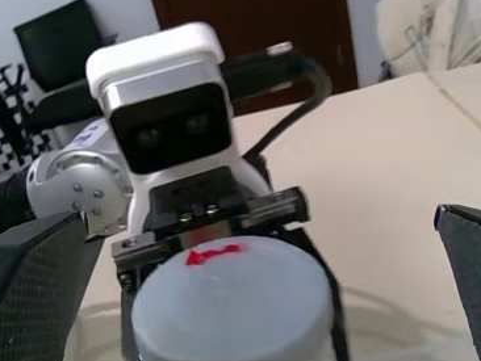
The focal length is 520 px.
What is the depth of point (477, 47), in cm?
103.4
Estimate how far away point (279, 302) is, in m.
0.112
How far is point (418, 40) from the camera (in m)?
1.268
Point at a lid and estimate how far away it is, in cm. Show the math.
Position in the image: (233, 313)
Opposite edges: (134, 332), (330, 300)
Span in pixels = sqrt((330 - 134)^2 + (332 - 300)^2) = 199 px
Actual span: about 4.3 cm
Distance = focal length * actual span / span in pixels = 520 * 4.3 / 199 = 11.2 cm
